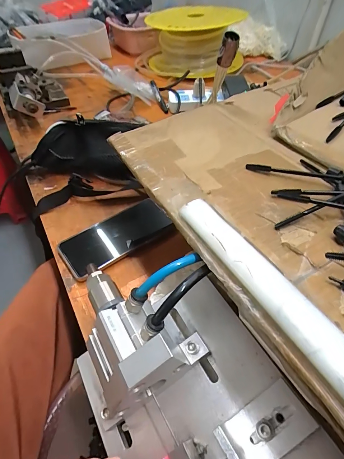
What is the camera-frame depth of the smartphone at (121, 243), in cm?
41.3
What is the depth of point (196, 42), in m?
0.772
